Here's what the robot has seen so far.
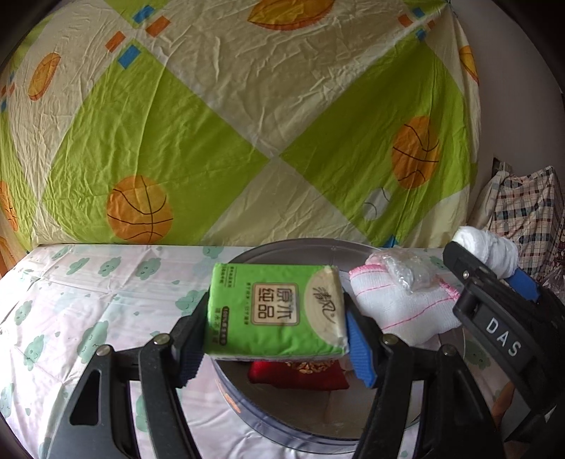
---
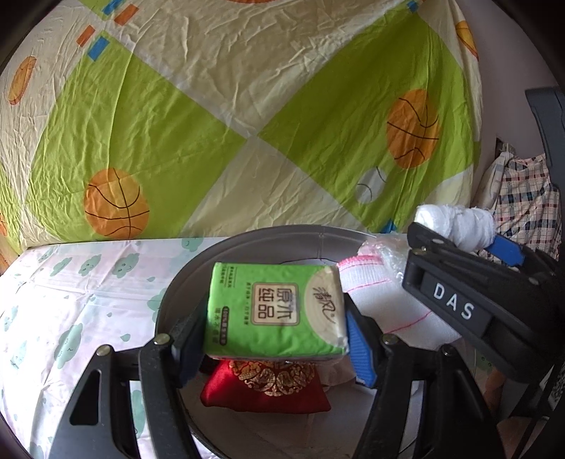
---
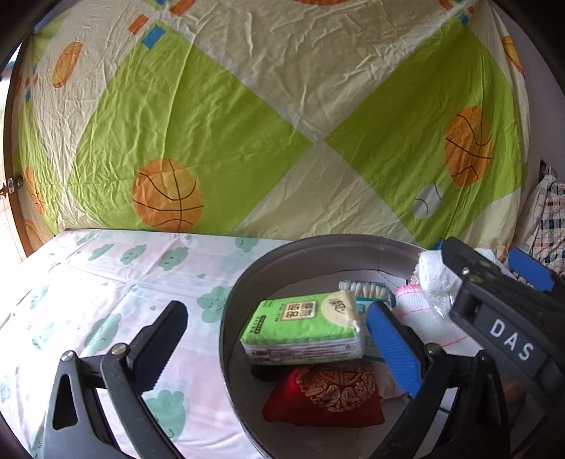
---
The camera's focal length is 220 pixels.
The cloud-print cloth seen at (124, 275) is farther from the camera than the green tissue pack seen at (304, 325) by 16 centimeters.
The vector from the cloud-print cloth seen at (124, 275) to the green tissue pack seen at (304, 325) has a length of 30 centimeters.
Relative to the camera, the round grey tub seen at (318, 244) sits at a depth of 25 centimeters.
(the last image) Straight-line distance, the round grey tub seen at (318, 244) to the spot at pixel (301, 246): 2 centimeters.
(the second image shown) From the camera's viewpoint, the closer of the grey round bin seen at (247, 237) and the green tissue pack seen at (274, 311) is the green tissue pack.
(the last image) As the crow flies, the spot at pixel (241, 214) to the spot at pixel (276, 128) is 16 centimeters.
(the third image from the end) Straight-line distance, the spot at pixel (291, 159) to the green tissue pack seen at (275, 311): 30 centimeters.
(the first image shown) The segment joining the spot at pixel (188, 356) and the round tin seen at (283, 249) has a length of 24 centimeters.
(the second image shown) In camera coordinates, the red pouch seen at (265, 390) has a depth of 11 centimeters.
